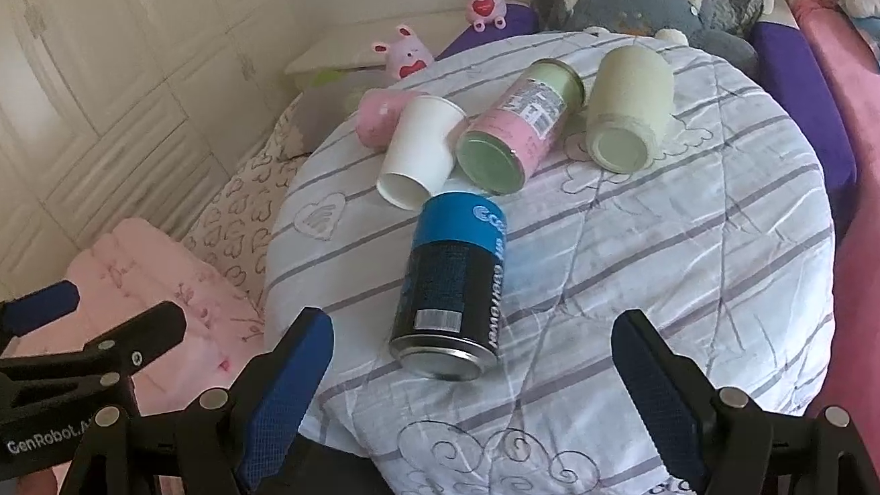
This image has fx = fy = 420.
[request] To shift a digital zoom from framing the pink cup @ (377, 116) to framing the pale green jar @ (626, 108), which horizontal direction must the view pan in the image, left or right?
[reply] Right
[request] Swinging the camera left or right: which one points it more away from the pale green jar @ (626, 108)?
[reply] Left
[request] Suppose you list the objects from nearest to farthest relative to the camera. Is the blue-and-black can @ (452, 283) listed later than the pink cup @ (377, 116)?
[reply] No
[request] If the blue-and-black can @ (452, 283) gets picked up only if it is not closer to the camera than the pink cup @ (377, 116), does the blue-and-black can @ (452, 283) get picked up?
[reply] No
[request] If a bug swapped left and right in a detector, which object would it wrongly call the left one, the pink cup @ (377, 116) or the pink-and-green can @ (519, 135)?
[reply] The pink-and-green can
